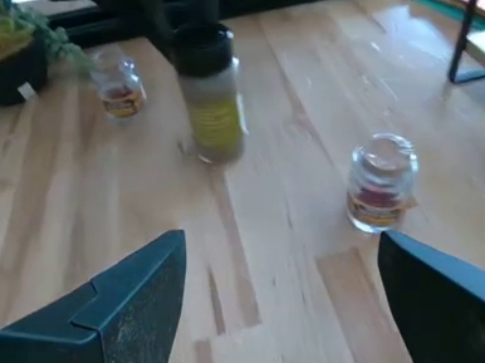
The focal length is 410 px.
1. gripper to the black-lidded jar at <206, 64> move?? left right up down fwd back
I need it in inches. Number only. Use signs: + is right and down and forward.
(-1.5, -1.2, 7.7)
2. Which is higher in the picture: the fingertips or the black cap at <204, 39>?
the black cap at <204, 39>
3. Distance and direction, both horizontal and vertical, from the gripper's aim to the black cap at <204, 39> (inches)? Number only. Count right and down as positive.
(-1.6, -1.8)
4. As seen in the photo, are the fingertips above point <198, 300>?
yes
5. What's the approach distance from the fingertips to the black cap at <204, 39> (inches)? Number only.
8.0
